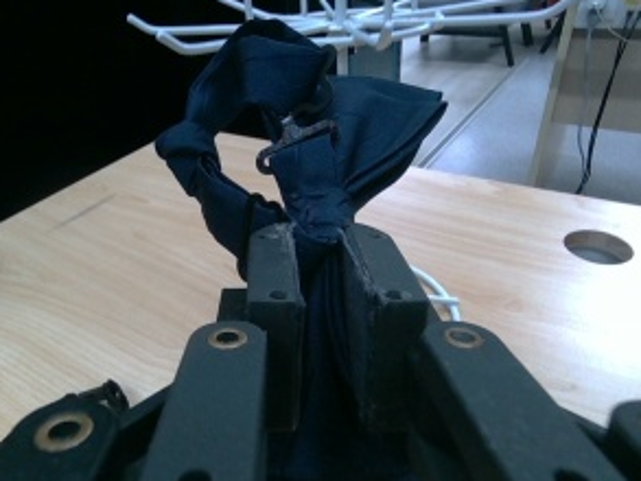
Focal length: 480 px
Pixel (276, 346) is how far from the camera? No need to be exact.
3 inches

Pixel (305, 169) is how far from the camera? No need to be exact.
4 inches

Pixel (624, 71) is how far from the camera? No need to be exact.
51 inches

